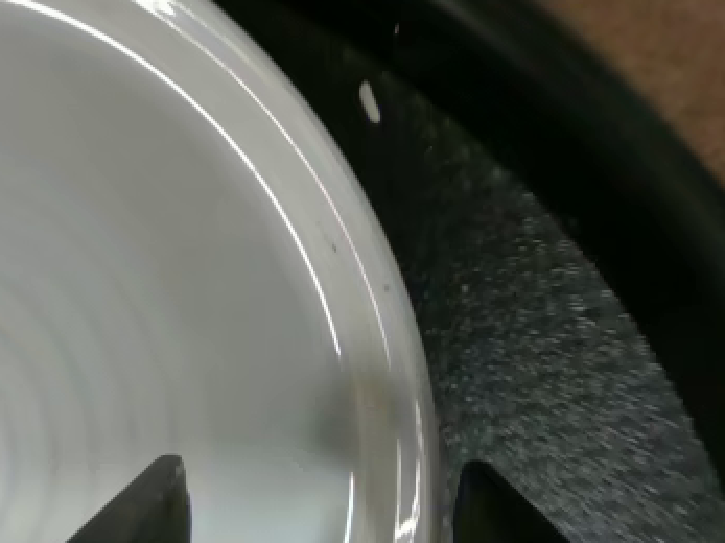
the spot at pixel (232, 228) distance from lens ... 114 mm
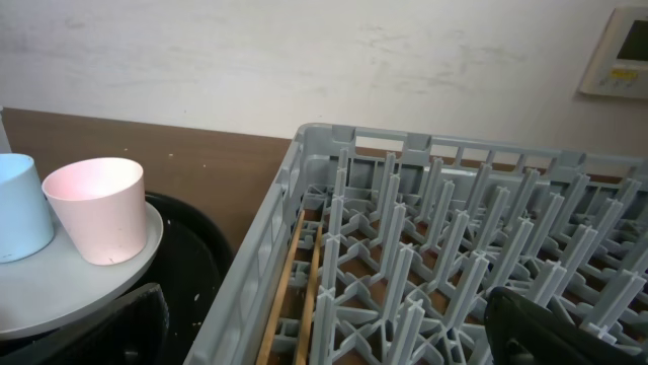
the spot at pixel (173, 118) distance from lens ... 643 mm
